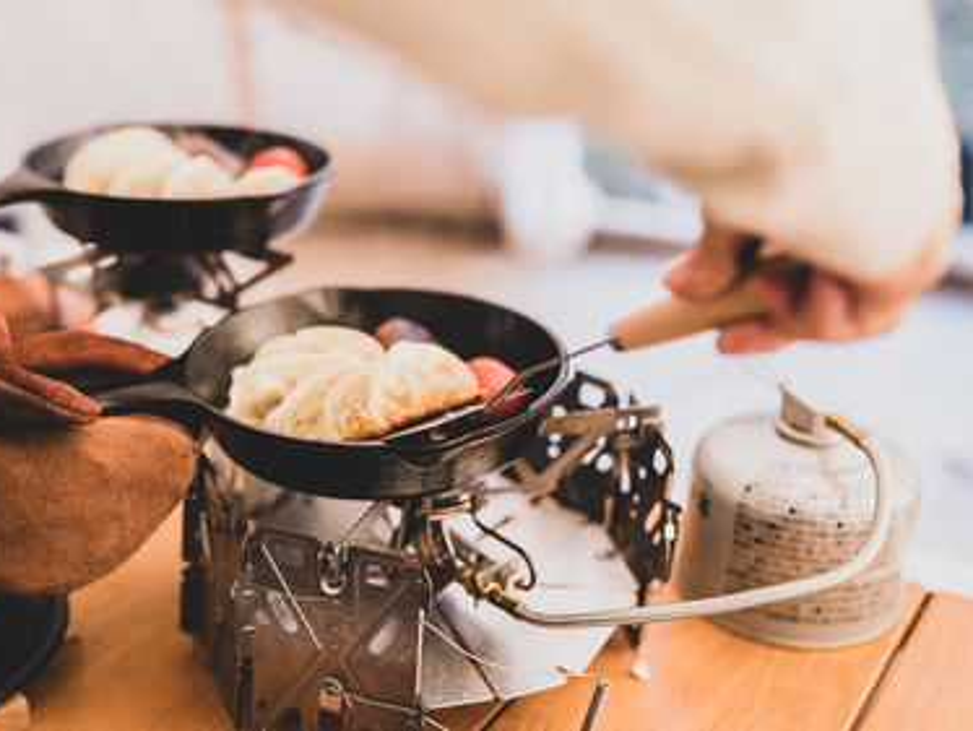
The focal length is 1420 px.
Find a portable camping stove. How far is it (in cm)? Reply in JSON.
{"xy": [407, 573], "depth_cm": 58.2}
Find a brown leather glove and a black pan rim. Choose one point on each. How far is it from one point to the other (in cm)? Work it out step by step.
Brown leather glove: at (27, 495), depth ≈ 56.0 cm
Black pan rim: at (378, 443), depth ≈ 56.7 cm
Difference across the image ≈ 14.1 cm
Depth difference = 56.7 - 56.0 = 0.7 cm
Distance = √(difference across the image² + depth difference²) = √(14.1² + 0.7²) = 14.1 cm
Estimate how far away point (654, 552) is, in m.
0.66
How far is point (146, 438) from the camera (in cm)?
59.7
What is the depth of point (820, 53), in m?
0.37
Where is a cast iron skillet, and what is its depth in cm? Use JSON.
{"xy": [136, 214], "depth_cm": 72.1}
